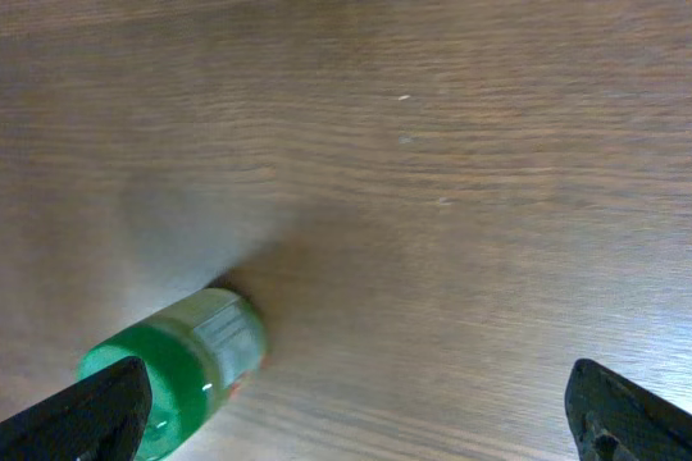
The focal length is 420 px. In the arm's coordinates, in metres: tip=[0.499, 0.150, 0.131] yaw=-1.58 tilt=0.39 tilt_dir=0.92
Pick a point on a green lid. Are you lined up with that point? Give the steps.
Green lid: pixel (176, 418)
Where the gripper would land: (434, 248)
Gap right in the image ≈ -0.106 m
Gap up in the image ≈ -0.073 m
Image right, in the arm's axes = (cos(yaw), sin(yaw)) = (cos(-1.58), sin(-1.58)) = (-0.009, -1.000)
Image up, in the arm's axes = (-sin(yaw), cos(yaw)) = (1.000, -0.009)
Move = gap right * image right + gap up * image up = -0.106 * (-0.009, -1.000) + (-0.073) * (1.000, -0.009) = (-0.072, 0.107) m
Target = tip + move = (0.499, 0.150) + (-0.072, 0.107) = (0.427, 0.257) m
Length of the move = sqrt((-0.072)^2 + 0.107^2) = 0.129 m
Lined up (within 0.02 m)? 0.129 >= 0.02, so no
